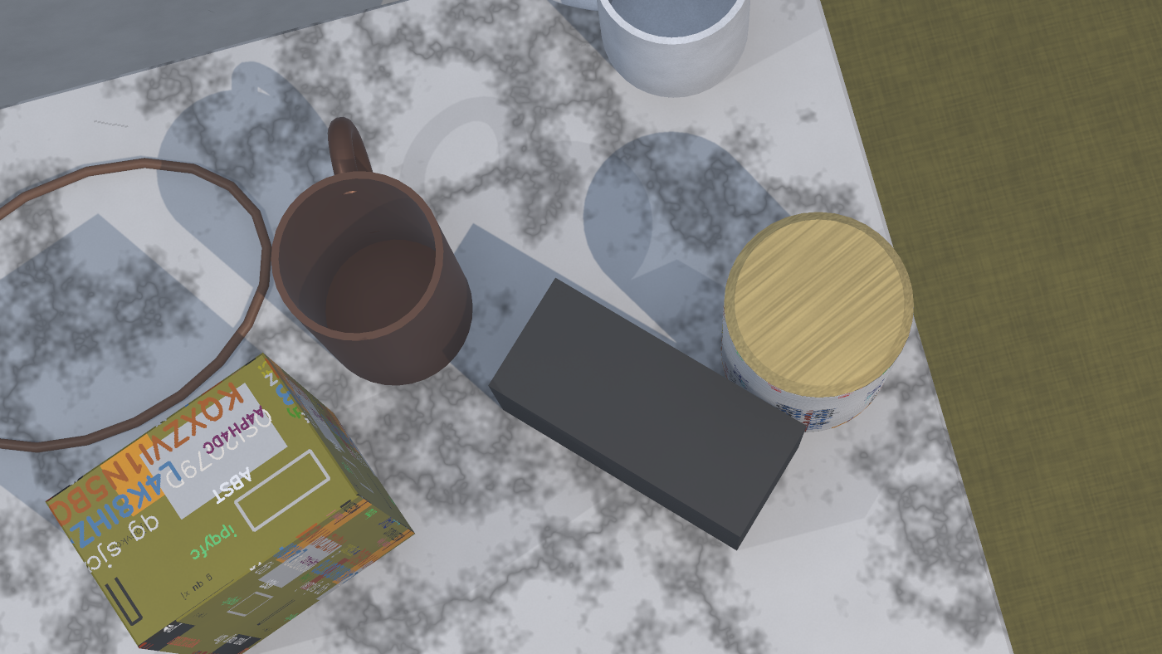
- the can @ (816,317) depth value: 83 cm
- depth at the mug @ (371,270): 96 cm
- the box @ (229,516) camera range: 78 cm
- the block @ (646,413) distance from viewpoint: 87 cm
